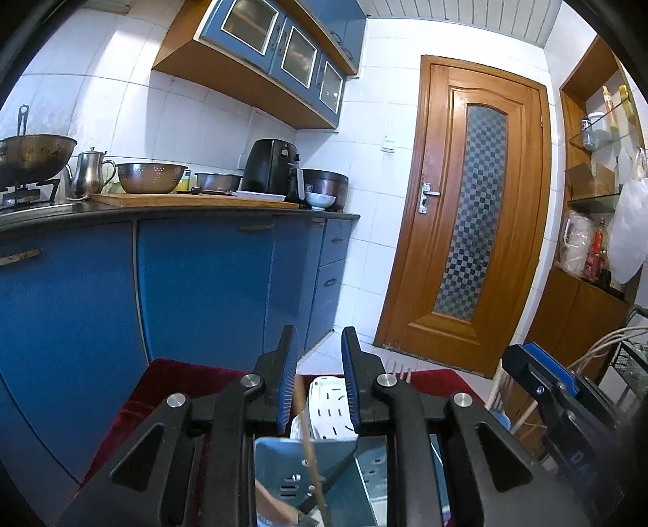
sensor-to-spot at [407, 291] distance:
1427 mm
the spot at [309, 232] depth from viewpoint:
1014 mm
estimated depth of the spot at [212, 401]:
71 mm
